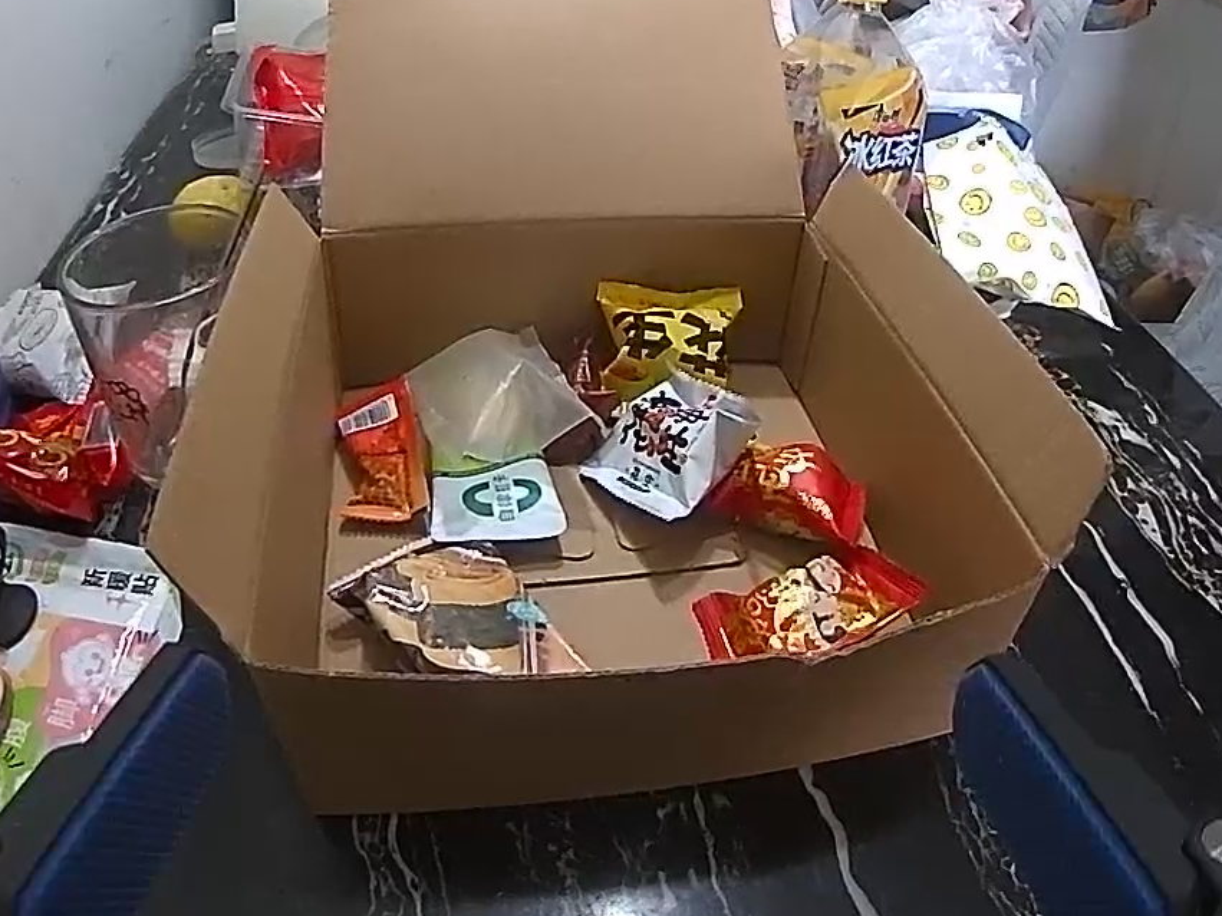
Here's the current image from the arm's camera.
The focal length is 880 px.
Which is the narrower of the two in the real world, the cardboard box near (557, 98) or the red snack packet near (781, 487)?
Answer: The red snack packet
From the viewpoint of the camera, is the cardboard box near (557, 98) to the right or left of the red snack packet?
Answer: Left
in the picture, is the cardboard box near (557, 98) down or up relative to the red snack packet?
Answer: Up
